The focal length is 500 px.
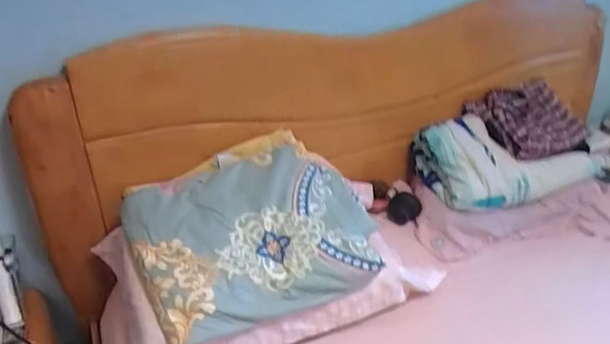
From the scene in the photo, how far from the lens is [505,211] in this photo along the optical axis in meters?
1.378

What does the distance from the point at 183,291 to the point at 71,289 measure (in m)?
0.463

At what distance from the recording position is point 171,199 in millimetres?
1120

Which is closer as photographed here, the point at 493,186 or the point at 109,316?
the point at 109,316

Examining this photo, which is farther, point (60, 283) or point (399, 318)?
point (60, 283)

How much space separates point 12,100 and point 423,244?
3.514 ft

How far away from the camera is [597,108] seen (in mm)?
1994

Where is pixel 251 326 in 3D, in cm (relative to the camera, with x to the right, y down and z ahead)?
(-10.4, 29.9, 97.4)

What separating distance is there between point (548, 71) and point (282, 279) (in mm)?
1141

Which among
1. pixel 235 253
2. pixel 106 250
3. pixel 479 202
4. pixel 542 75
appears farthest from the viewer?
pixel 542 75

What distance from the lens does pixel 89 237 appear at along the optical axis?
1187 millimetres

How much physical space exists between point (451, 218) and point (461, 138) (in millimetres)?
223

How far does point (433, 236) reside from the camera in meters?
1.382

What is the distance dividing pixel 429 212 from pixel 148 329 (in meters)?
0.799

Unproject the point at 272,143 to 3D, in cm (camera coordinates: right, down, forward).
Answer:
(-8.5, -7.4, 129.9)

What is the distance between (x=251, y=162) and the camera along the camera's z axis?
1.138m

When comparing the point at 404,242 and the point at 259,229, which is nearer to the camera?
the point at 259,229

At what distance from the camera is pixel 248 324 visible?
970 millimetres

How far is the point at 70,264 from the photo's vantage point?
4.029 ft

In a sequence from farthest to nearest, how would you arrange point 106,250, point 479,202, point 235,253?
point 479,202
point 106,250
point 235,253

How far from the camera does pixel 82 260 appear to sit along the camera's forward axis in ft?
4.009

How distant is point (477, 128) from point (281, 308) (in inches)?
30.99

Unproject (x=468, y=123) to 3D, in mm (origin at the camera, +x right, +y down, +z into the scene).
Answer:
(461, -136, 1420)
